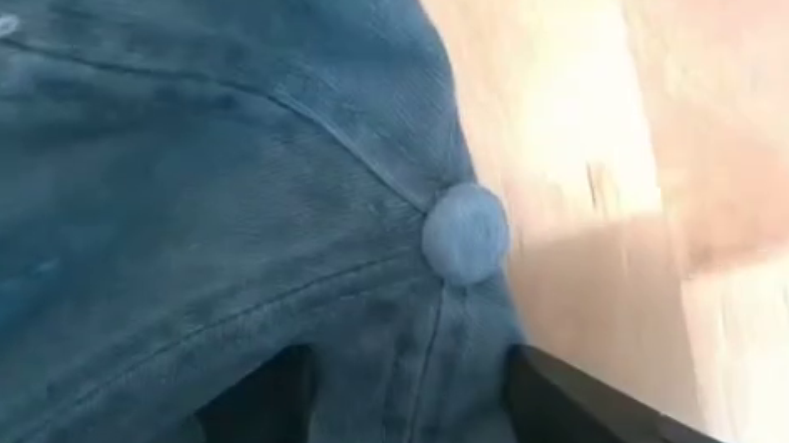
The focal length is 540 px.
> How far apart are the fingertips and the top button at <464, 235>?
1.2 in.
